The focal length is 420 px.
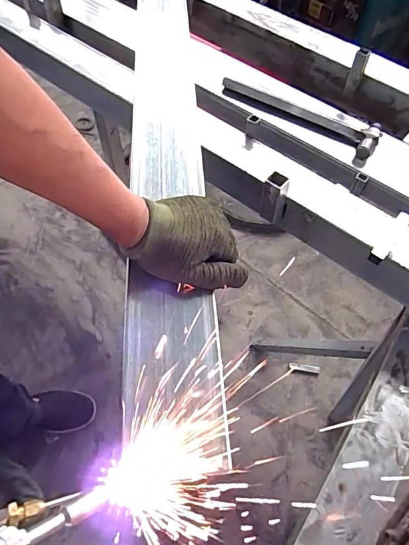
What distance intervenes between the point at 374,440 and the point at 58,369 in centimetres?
95.9

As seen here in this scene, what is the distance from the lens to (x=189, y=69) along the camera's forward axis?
2.997ft

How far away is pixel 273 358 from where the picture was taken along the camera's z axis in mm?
1270

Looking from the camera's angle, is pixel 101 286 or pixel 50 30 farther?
pixel 101 286

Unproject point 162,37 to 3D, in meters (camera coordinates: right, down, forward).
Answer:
(-0.092, -0.538, 0.934)

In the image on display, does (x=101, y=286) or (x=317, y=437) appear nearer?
(x=317, y=437)

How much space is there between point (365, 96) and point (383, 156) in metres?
0.18

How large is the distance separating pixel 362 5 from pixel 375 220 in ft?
4.81

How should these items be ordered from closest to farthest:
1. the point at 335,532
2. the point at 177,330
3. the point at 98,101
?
1. the point at 177,330
2. the point at 335,532
3. the point at 98,101

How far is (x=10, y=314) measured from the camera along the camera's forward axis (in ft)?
4.47

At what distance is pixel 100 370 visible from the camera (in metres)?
1.27

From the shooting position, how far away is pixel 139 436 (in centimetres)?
38.2

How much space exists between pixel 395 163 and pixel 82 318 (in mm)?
1013

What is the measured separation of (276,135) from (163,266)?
0.49m

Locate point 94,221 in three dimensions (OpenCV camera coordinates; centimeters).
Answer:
(-11.1, -5.4, 43.6)

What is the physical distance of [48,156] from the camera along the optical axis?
1.184 ft

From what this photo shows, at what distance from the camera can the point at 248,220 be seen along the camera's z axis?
5.128 feet

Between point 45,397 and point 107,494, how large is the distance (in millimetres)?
917

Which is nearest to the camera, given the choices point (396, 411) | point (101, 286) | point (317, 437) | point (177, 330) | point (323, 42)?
point (177, 330)

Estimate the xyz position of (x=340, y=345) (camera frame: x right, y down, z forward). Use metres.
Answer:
(0.335, 0.175, 1.014)

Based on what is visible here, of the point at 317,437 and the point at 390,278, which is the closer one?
the point at 390,278

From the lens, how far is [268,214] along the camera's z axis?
0.70 meters

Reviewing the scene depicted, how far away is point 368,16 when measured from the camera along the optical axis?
1652 mm
